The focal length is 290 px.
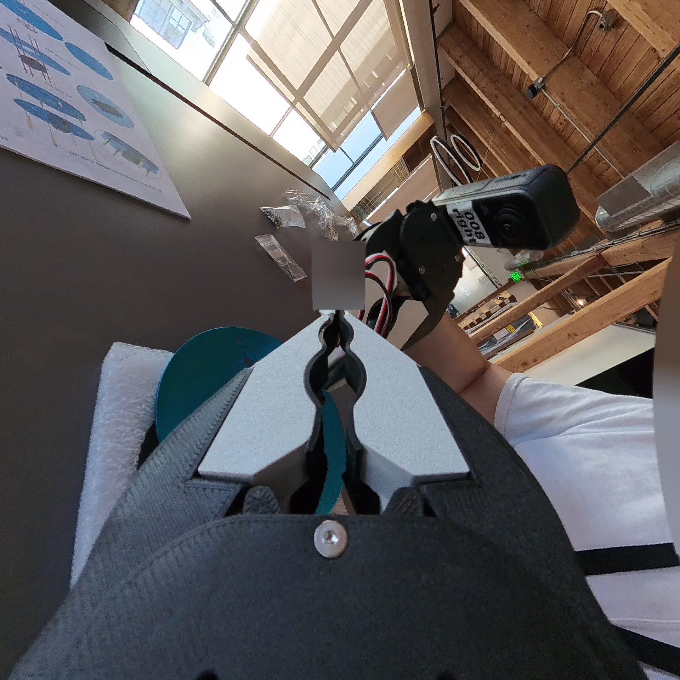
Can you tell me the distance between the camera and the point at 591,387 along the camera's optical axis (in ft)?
13.106

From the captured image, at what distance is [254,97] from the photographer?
3650mm

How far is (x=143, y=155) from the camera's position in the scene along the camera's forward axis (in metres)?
0.248

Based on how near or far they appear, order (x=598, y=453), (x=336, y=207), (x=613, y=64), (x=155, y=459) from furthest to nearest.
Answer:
(x=613, y=64) > (x=336, y=207) > (x=598, y=453) > (x=155, y=459)

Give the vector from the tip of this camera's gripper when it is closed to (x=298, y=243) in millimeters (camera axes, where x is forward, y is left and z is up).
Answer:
(258, 60, 125)

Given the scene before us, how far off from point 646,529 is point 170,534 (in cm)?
31.8

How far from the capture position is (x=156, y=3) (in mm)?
2596

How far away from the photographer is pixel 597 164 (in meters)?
3.550

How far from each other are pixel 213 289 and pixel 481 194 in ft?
0.637

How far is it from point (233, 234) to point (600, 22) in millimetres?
4051

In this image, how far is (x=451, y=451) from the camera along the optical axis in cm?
6.9

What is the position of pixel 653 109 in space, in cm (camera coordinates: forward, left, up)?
(256.4, -281.8, 206.7)

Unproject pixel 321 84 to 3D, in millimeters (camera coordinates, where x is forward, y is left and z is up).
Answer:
(3985, 265, 3574)

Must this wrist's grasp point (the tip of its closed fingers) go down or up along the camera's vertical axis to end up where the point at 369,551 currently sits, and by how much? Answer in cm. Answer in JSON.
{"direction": "down", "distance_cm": 5.0}

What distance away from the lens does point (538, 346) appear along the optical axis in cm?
242.1

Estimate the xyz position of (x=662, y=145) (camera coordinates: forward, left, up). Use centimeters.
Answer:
(272.4, -307.9, 185.8)

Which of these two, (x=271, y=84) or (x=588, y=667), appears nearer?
(x=588, y=667)

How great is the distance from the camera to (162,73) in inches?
16.37

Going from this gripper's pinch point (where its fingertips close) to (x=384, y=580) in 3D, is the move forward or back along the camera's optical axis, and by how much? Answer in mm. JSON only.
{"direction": "back", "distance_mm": 107}

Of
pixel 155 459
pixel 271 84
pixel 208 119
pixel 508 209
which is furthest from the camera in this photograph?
pixel 271 84

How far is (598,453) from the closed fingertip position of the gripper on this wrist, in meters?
0.304

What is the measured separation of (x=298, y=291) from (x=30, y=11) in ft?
1.089

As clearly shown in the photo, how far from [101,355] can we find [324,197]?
79.9cm

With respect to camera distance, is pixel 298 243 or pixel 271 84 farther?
pixel 271 84

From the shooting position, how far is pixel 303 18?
323.7 cm

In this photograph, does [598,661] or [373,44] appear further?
[373,44]

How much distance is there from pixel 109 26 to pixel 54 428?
0.551m
